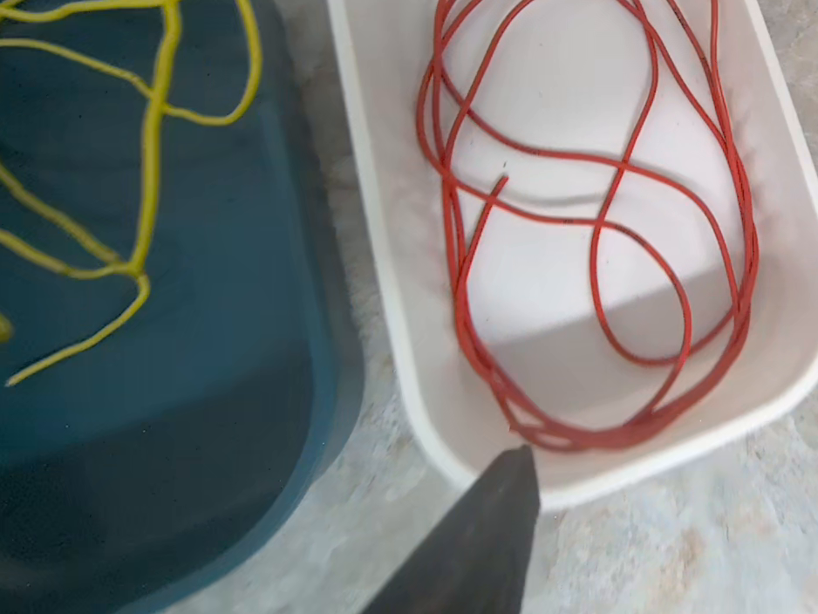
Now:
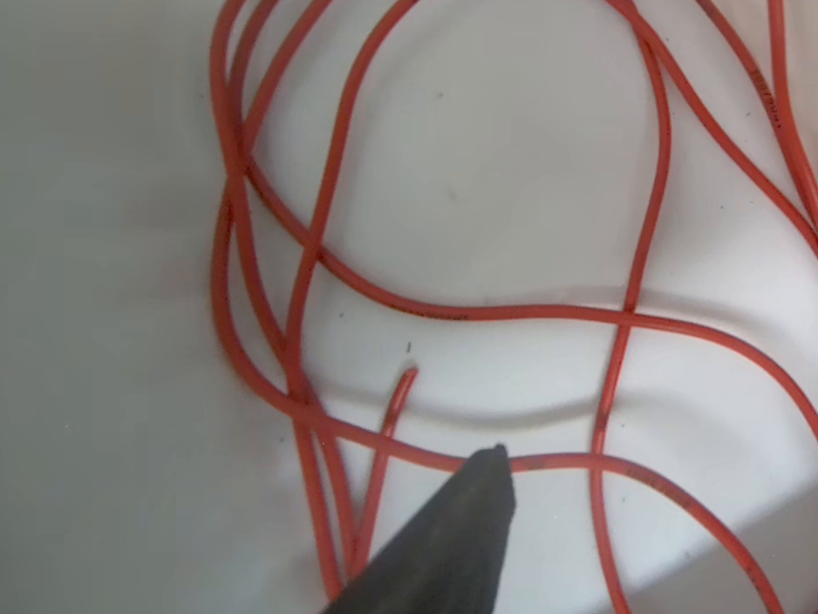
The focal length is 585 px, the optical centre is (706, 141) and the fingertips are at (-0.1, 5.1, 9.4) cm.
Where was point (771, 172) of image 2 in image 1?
[706, 108]
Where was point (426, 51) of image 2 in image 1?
[537, 22]
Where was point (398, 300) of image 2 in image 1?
[504, 139]
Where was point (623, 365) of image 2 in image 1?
[618, 186]
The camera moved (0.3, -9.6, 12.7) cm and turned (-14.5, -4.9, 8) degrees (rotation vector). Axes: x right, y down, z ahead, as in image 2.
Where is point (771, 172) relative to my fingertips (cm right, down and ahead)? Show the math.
Same point in image 1: (706, 108)
Lens distortion: small
With the camera's turn undone = (706, 108) rotated by (14.5, 4.9, -8) degrees = (742, -49)
Parallax in y = -49 - 172 = -221 px
Pixels from centre = -49 - 141 = -190 px
Depth = (focal length * move down - pixels from centre * move ahead) / parallax = (585 * (-9.6) - (-190) * 12.7) / (-221) = (-5616 - (-2413)) / (-221) = -3203 / (-221) = 14.5 cm
Right of the camera = (x - centre x) * depth / focal length = (771 - 706) * 14.5 / 585 = 1.6 cm
Down from the camera = (y - centre y) * depth / focal length = (172 - 141) * 14.5 / 585 = 0.8 cm
From the fingertips = (right, down, depth) - fingertips = (1.6, 0.8, 14.5) - (-0.1, 5.1, 9.4) = (1.7, -4.3, 5.1) cm
Between the fingers? no
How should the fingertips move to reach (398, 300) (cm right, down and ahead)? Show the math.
Same point in image 1: (504, 139)
Lens distortion: small
With the camera's turn undone = (504, 139) rotated by (14.5, 4.9, -8) degrees = (545, 15)
Parallax in y = 15 - 300 = -285 px
Pixels from centre = 15 - 141 = -126 px
Depth = (focal length * move down - pixels from centre * move ahead) / parallax = (585 * (-9.6) - (-126) * 12.7) / (-285) = (-5616 - (-1600.2)) / (-285) = -4015.8 / (-285) = 14.1 cm
Right of the camera: about -7.4 cm
Down from the camera: about 3.5 cm
From the fingertips = (right, down, depth) - fingertips = (-7.4, 3.5, 14.1) - (-0.1, 5.1, 9.4) = (-7.3, -1.6, 4.7) cm
Between the fingers? no
